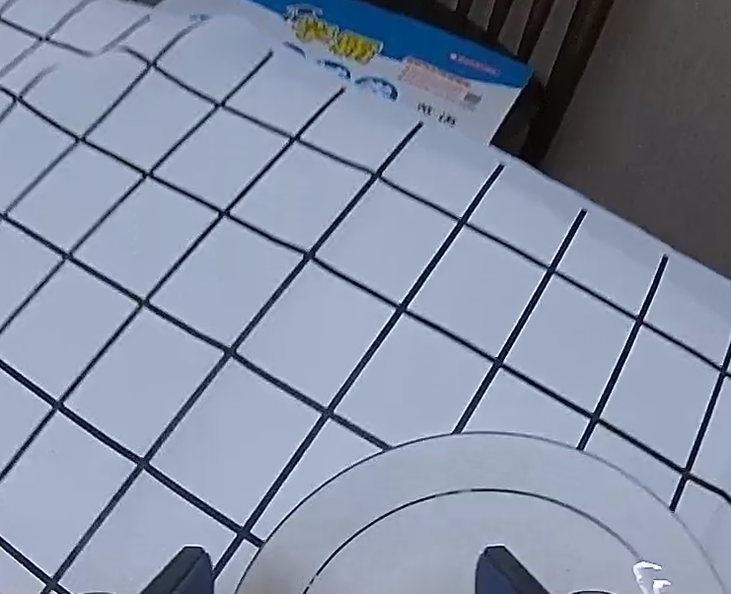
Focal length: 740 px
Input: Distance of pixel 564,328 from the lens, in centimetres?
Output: Estimated at 25.8 centimetres.
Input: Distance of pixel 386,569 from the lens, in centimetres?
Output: Estimated at 20.7 centimetres.
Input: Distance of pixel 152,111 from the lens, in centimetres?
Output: Estimated at 29.9 centimetres.
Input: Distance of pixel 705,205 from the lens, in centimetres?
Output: Estimated at 96.0 centimetres.
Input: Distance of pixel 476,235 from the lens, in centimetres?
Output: Estimated at 27.7 centimetres.
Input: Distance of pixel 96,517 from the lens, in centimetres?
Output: Estimated at 20.7 centimetres.
